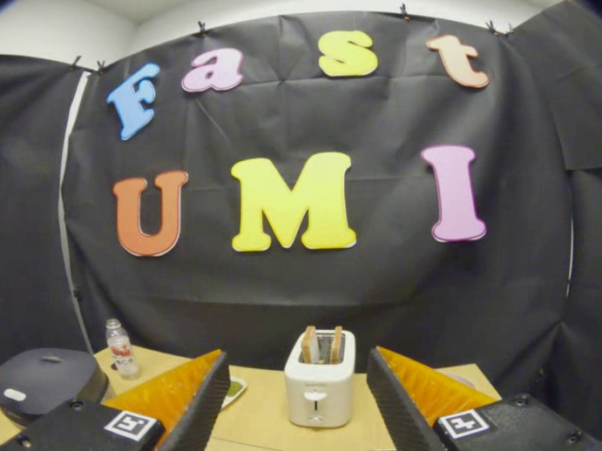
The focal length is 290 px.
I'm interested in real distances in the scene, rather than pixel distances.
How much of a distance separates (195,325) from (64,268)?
0.619 metres

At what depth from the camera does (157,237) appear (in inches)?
32.68

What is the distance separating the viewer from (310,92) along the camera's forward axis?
81.6cm

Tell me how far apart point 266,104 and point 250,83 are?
0.123 meters

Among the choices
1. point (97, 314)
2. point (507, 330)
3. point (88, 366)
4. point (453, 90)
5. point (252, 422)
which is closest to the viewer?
point (88, 366)

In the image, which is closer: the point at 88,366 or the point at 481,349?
the point at 88,366

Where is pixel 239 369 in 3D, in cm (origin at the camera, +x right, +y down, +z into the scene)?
(-16.8, 44.2, 65.5)

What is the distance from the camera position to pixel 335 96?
80.5 centimetres

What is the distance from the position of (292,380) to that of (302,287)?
369mm

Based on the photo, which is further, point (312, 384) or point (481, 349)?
point (481, 349)

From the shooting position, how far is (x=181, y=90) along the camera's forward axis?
2.835 feet

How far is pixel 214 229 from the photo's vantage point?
81.7 cm

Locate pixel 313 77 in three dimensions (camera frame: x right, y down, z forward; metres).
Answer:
(0.044, -0.567, 0.817)

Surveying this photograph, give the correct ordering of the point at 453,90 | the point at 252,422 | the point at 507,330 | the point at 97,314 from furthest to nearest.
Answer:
the point at 97,314 → the point at 453,90 → the point at 507,330 → the point at 252,422

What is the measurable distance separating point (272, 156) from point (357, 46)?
0.581 meters

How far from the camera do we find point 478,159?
2.321ft

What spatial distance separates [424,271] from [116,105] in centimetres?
131.0

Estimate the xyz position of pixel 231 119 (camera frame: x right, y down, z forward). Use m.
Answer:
(-0.224, -0.397, 0.839)

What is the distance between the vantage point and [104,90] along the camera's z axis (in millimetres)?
866

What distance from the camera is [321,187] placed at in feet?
2.614

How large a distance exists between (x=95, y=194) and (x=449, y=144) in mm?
1221

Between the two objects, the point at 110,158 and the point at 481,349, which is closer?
the point at 481,349

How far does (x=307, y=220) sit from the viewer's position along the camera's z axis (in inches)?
31.29
